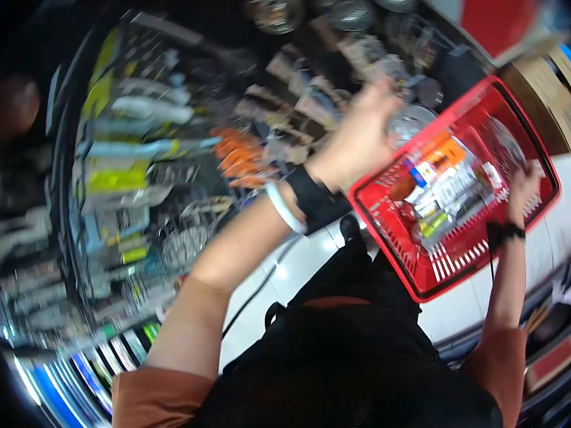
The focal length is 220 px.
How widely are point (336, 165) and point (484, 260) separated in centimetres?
41.8

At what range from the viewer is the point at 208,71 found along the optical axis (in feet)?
1.193

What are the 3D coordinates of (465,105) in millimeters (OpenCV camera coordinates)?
(358, -222, 290)

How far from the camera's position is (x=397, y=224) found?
0.548m

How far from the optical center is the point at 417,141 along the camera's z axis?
373 millimetres

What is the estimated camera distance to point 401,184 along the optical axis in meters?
0.581

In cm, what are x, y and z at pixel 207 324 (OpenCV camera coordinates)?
(-8.9, 12.3, 21.2)

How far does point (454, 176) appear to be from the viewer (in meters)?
0.475

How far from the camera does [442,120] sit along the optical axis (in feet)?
1.091

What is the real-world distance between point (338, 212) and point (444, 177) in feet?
1.488

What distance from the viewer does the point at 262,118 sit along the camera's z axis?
53.0cm

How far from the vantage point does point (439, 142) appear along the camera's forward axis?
50.5 cm

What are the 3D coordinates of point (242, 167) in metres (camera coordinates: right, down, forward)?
(-0.102, -0.107, 0.502)

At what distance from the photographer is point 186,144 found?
1.168 feet
